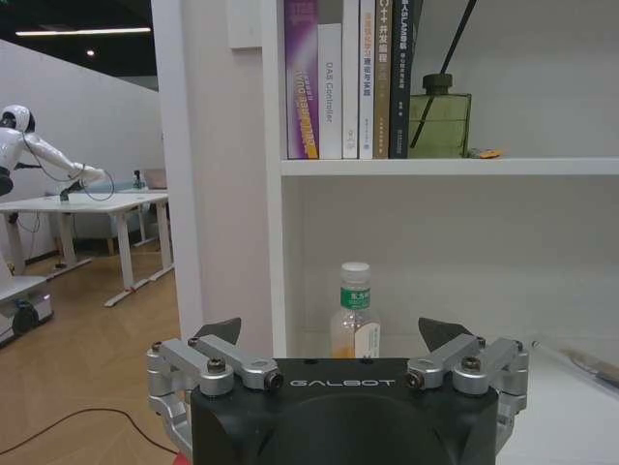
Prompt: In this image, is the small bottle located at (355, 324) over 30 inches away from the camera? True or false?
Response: false

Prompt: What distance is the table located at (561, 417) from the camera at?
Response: 20.2 inches

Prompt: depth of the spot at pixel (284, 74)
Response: 19.1 inches

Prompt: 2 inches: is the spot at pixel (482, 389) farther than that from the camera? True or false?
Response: true

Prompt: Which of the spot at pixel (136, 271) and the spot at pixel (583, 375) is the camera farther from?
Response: the spot at pixel (136, 271)

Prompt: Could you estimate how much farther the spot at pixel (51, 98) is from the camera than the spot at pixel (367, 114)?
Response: 135.7 inches

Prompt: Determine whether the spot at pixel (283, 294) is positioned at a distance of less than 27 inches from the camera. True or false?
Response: true

